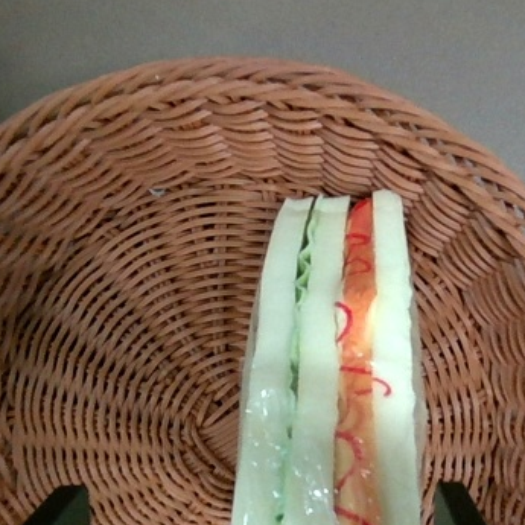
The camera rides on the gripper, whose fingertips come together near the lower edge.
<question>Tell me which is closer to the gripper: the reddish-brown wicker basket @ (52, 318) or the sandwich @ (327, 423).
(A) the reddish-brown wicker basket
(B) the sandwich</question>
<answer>(B) the sandwich</answer>
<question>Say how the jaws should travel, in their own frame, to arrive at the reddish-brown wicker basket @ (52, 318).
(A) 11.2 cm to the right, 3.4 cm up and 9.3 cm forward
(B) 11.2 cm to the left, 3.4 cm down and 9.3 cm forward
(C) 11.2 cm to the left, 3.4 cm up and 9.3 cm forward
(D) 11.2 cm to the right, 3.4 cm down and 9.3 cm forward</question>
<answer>(C) 11.2 cm to the left, 3.4 cm up and 9.3 cm forward</answer>
